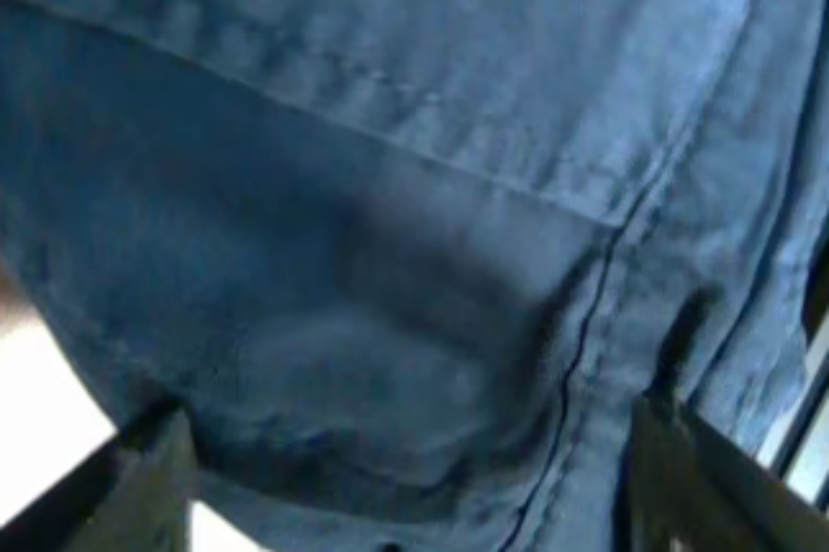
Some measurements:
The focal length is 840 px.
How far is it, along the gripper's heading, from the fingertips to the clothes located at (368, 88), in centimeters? Roughly 0.8 cm.
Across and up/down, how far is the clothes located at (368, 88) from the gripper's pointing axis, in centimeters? 0.4 cm to the left / 4.3 cm up.
